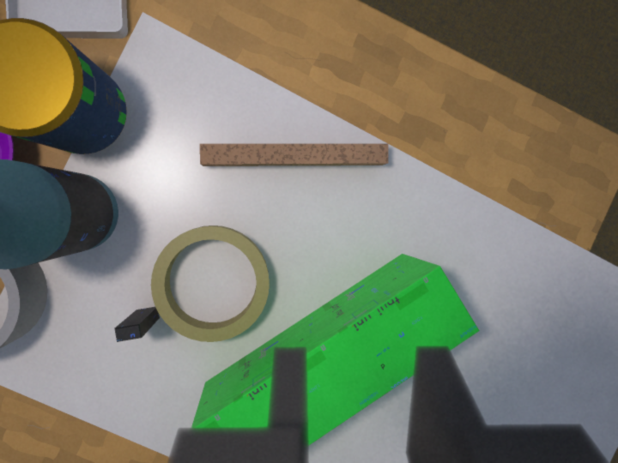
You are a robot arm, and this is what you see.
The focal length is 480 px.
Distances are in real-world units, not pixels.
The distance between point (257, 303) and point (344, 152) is 14.9 centimetres.
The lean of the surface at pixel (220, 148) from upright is 90°.
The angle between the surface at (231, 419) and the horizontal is 0°.
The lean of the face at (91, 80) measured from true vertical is 0°.
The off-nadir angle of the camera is 7°.
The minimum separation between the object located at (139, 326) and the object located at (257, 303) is 0.4 centimetres.
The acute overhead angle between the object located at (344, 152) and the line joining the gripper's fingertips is 1°.
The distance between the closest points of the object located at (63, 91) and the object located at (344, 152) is 6.7 centimetres.
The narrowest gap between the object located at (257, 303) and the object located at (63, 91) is 9.6 centimetres.
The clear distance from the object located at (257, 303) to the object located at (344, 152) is 5.2 centimetres.
